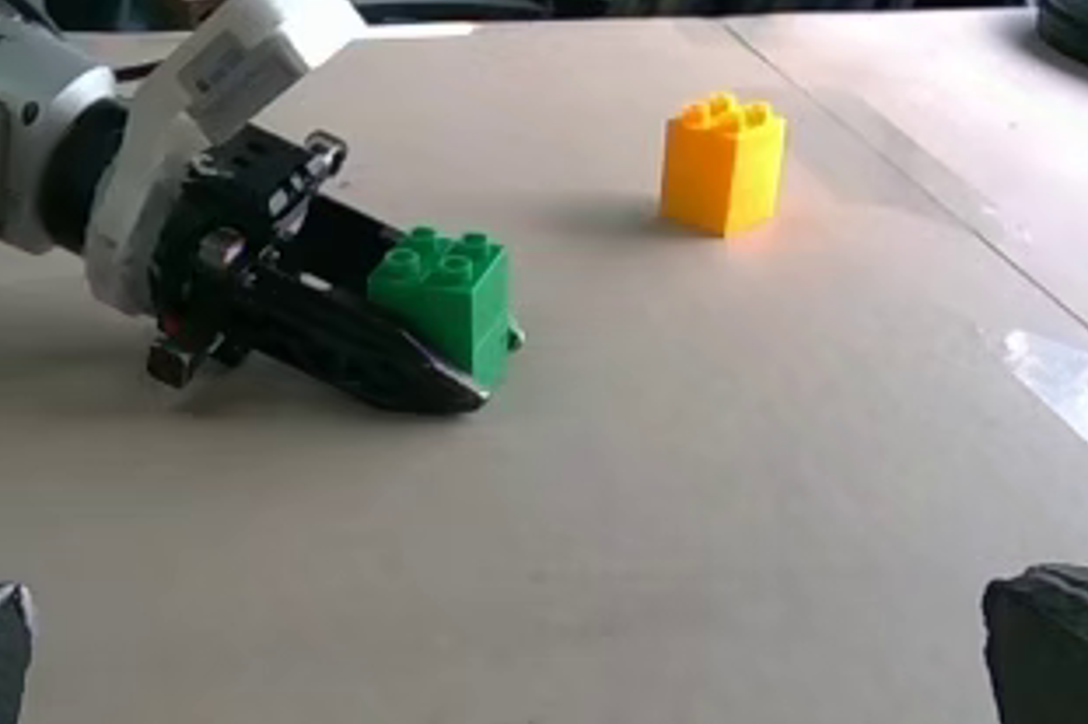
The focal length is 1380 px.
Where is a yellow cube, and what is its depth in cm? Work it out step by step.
Position in the image: (722, 145)
Edges: (710, 231), (734, 100)
Apparent size = √((734 − 710)² + (231 − 100)²) = 133 px
Actual size ≈ 4.6 cm
Depth = focal length × actual size ÷ apparent size = 1380 × 4.6 ÷ 133 = 47.7 cm
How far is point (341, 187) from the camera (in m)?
0.534
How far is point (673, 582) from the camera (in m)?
0.310
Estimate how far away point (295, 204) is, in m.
0.384
